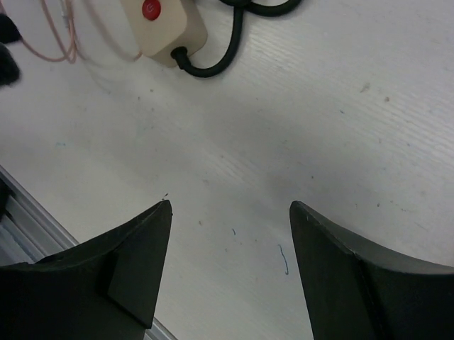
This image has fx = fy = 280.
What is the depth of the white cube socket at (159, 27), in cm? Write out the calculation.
Actual size ≈ 5.1 cm
Opposite edges: (136, 37), (198, 12)
Apparent size = √((198 - 136)² + (37 - 12)²) = 67 px
Distance from the camera = focal length · actual size / apparent size = 280 · 5.1 / 67 = 21.3 cm
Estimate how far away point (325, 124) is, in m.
0.191
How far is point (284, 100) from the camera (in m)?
0.200
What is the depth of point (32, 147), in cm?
31.9
